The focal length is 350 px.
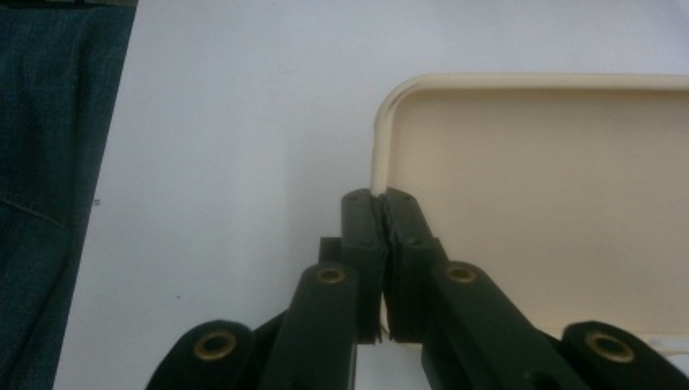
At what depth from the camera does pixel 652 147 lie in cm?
11.3

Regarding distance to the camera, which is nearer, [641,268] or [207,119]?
[641,268]

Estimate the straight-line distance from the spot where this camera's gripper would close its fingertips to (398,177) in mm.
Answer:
19

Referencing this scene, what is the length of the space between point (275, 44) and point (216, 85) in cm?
4.3

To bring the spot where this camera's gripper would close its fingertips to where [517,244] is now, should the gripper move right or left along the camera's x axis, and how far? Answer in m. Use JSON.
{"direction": "right", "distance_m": 0.051}

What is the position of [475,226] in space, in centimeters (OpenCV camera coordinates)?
(4.6, 1.1, 12.3)

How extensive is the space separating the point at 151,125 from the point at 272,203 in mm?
74

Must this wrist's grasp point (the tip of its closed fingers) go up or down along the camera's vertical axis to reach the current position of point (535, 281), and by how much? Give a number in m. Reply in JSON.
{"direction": "down", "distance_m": 0.024}

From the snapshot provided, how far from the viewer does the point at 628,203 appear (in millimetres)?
117

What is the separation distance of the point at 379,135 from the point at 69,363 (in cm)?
14.7

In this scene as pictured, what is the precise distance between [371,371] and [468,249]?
0.066 metres

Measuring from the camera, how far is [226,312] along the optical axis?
148mm

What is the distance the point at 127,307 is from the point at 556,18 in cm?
30.5

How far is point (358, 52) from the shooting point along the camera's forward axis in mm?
209

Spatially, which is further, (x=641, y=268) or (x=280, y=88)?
(x=280, y=88)

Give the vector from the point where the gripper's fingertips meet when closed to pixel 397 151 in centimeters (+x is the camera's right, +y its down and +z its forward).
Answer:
(0.9, -2.1, 0.8)

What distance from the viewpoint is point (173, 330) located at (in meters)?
0.144

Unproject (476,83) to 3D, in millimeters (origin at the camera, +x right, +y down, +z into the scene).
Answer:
(38, -32, 101)

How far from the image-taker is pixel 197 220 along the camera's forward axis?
0.162 meters

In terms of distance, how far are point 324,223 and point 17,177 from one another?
0.631 ft

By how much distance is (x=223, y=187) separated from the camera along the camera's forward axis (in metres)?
0.168

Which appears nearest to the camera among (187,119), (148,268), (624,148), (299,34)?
(624,148)

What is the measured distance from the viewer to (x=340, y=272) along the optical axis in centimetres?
7.1

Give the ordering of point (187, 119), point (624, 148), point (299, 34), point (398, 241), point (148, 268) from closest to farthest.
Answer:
point (398, 241), point (624, 148), point (148, 268), point (187, 119), point (299, 34)

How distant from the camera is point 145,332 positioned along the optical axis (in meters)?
0.142

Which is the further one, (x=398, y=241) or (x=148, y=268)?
(x=148, y=268)

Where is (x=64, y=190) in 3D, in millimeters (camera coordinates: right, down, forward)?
(-178, -2, 223)
